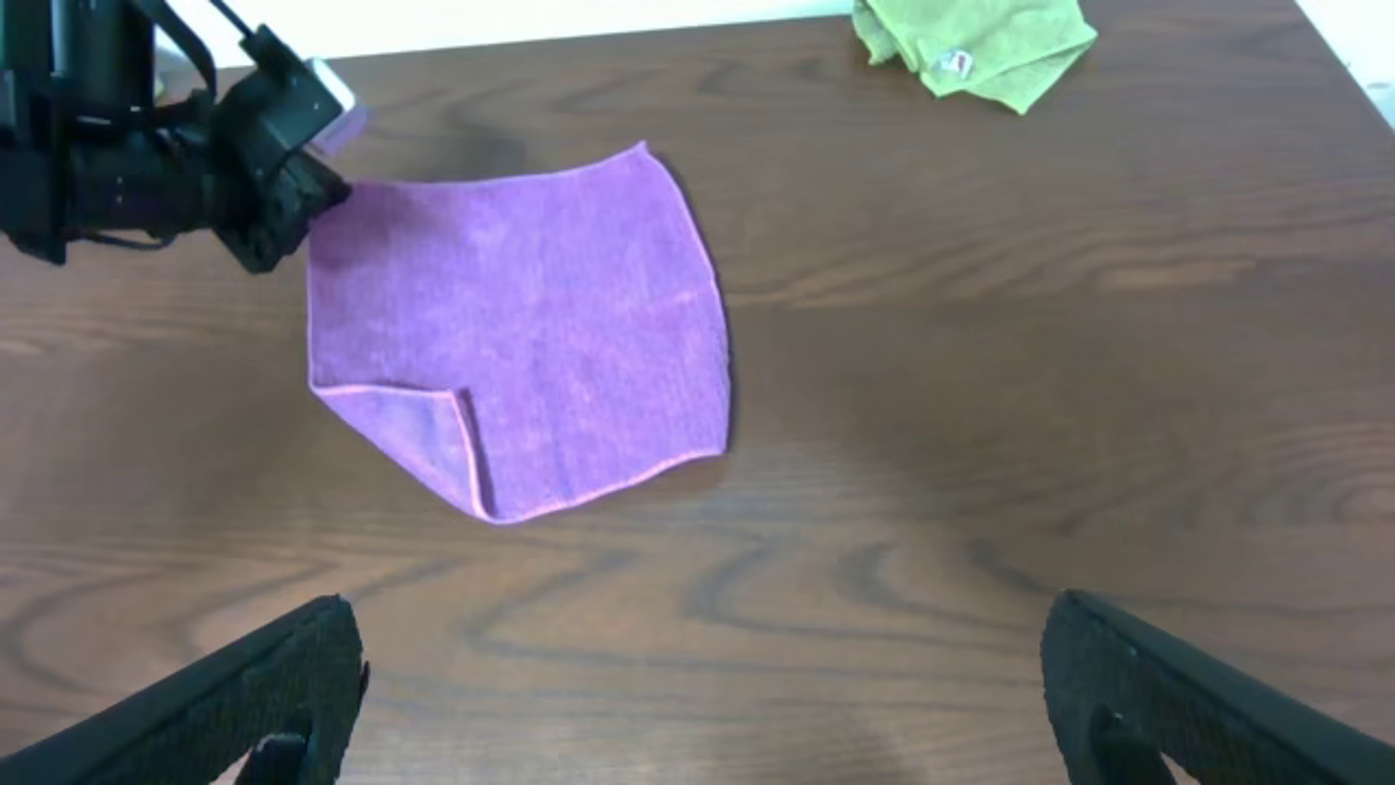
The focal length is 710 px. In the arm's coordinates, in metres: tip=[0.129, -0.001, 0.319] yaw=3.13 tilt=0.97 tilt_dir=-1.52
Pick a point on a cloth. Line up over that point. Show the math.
Cloth: at (519, 363)
Where the gripper would land: (748, 768)
Error right in the picture ≈ -0.157 m
Error up in the picture ≈ 0.260 m
Picture right, in the arm's axes = (cos(yaw), sin(yaw)) = (cos(3.13), sin(3.13)) = (-1.000, 0.012)
Picture up, in the arm's axes = (-sin(yaw), cos(yaw)) = (-0.012, -1.000)
Move = error right × picture right + error up × picture up = -0.157 × (-1.000, 0.012) + 0.260 × (-0.012, -1.000) = (0.154, -0.262) m
New position = tip + move = (0.129, -0.001) + (0.154, -0.262) = (0.283, -0.263) m
Distance to move = √(0.154² + (-0.262)²) = 0.304 m
Lined up to begin with (within 0.02 m)? 0.304 ≥ 0.02, so no
